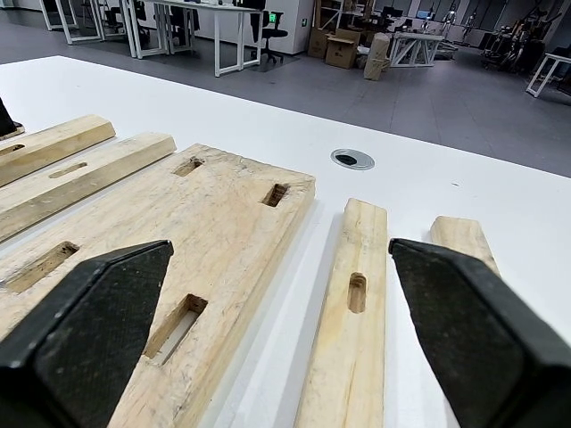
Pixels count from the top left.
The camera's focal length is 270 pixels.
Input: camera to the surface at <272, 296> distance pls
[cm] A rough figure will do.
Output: 18 cm.
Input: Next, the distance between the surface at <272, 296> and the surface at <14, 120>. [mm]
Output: 409 mm.
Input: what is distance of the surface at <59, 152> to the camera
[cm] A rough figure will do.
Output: 27 cm.
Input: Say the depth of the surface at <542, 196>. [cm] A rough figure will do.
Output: 34 cm.
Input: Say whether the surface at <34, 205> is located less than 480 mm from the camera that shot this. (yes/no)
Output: Yes.
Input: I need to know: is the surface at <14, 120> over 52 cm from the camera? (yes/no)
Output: No.
